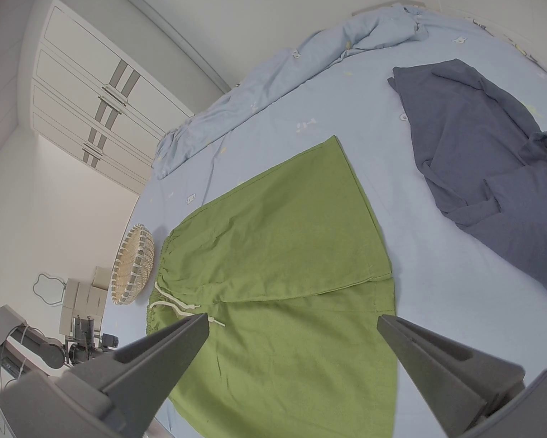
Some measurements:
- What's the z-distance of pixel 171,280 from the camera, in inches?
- around 14.7 inches
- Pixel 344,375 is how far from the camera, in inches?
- around 5.8 inches
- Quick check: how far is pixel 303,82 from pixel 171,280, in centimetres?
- around 66.5 centimetres
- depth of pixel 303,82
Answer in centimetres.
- around 51.3 centimetres
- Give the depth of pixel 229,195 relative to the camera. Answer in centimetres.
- around 42.0 centimetres
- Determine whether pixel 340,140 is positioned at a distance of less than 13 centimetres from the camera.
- no
